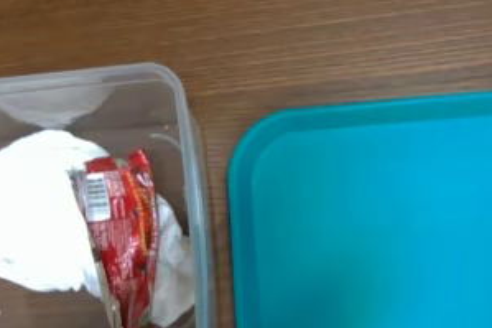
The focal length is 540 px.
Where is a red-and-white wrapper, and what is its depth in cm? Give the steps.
Location: (124, 243)
Edges: (95, 261), (159, 245)
Size in the image = √((159 - 95)² + (261 - 245)²) = 66 px
Actual size ≈ 4.4 cm
Distance = focal length · actual size / size in the image = 540 · 4.4 / 66 = 36.0 cm
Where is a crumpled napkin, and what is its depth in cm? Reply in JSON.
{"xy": [5, 218], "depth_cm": 36.7}
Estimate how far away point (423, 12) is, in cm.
38.8
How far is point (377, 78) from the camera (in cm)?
38.8
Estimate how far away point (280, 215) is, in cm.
38.6
